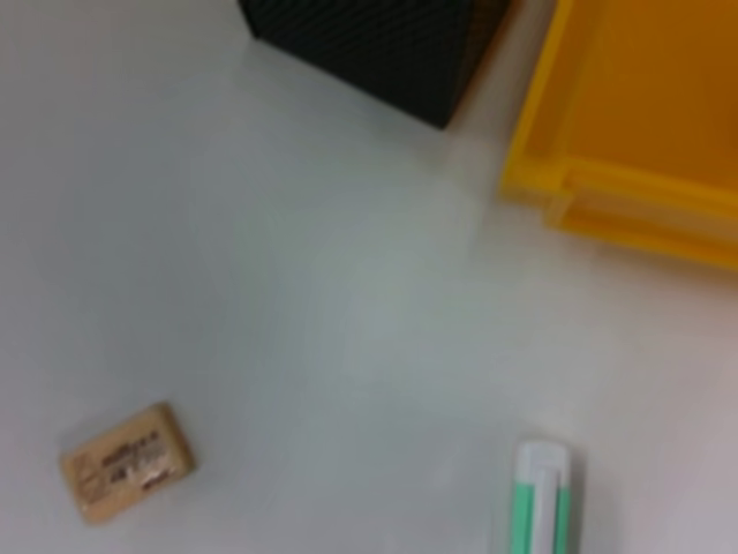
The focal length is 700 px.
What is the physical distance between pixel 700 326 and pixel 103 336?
0.600 ft

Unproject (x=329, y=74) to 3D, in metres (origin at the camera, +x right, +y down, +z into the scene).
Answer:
(-0.015, -0.066, 0.227)

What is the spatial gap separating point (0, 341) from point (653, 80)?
0.22 metres

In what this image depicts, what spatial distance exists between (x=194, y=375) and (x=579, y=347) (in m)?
0.12

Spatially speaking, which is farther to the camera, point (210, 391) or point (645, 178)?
point (210, 391)

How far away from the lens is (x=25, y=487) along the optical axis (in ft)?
0.69

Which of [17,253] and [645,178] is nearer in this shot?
[645,178]

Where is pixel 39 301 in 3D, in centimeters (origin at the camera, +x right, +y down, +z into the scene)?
(-10.5, 0.7, 21.9)

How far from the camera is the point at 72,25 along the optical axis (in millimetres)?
232

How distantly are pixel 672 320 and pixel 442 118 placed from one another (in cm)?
9.4

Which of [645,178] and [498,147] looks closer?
[645,178]

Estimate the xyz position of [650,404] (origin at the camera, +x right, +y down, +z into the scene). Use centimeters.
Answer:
(8.2, 3.8, 21.1)

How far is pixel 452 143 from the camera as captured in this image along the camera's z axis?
8.80 inches

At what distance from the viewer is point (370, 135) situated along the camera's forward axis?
8.83 inches

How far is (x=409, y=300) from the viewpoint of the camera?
0.22 m

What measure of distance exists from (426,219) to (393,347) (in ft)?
0.14

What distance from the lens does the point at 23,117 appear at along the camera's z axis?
0.23 m

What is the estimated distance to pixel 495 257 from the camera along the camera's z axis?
218mm

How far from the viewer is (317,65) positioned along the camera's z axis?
22.5 centimetres

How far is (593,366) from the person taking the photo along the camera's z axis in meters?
0.21

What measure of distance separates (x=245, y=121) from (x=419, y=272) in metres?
0.07
